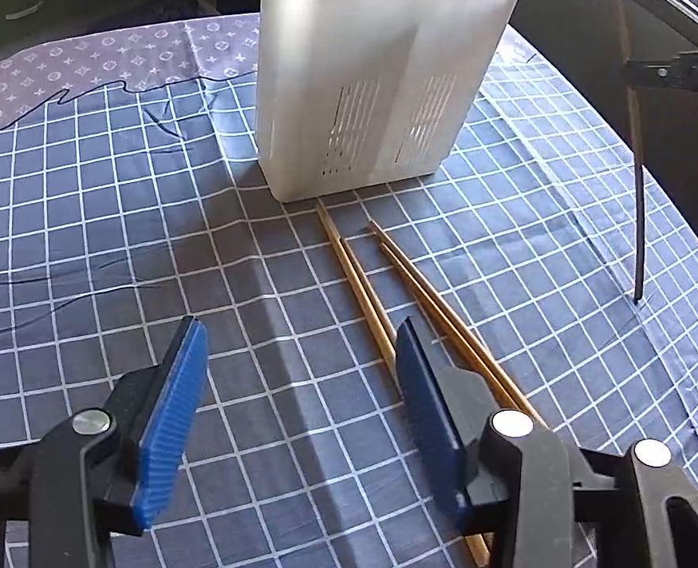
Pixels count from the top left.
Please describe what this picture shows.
The picture shows a gripper with blue-padded jaws above a dark cloth with a white grid pattern, on which thin wooden sticks lie near a white slotted container.
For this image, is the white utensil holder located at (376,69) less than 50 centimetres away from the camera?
yes
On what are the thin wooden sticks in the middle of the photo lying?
The thin wooden sticks are lying on a cloth with a grid pattern.
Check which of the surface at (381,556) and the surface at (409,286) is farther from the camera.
the surface at (409,286)
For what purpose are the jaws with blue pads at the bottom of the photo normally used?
They are normally used for gripping and holding objects.
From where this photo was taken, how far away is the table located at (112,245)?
27.7 centimetres
